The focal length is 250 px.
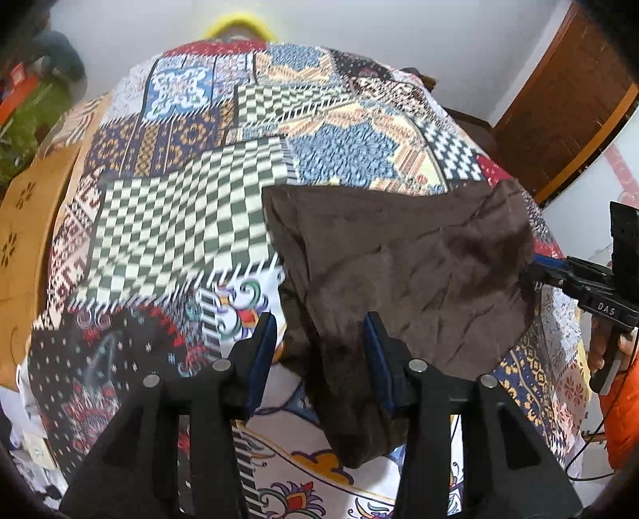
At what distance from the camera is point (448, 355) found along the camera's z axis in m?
0.147

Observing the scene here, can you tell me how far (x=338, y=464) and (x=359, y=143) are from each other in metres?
0.298

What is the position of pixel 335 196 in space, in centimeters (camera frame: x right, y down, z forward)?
(1.2, -5.0, 19.9)

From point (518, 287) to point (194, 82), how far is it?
0.563 metres

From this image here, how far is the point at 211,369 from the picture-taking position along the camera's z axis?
7.3cm

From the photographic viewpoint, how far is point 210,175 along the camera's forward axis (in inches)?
9.63

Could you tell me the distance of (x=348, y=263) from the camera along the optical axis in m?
0.161

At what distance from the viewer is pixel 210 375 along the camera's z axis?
7.0 cm

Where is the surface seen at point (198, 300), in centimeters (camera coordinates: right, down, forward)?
(-9.2, 3.3, 16.5)

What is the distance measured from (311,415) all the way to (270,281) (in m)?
0.097

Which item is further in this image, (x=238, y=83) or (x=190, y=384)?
(x=238, y=83)

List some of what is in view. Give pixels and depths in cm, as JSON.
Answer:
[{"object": "brown cloth", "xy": [399, 256], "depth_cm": 17.0}, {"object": "patchwork bedspread", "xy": [191, 132], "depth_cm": 30.4}]

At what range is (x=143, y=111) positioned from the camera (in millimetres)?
290

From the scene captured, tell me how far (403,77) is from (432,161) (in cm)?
39.8

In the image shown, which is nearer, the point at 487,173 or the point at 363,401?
the point at 363,401

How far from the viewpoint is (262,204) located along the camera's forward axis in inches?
7.87

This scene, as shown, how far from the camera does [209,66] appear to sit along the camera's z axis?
0.331 metres

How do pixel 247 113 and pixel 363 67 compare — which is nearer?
pixel 247 113
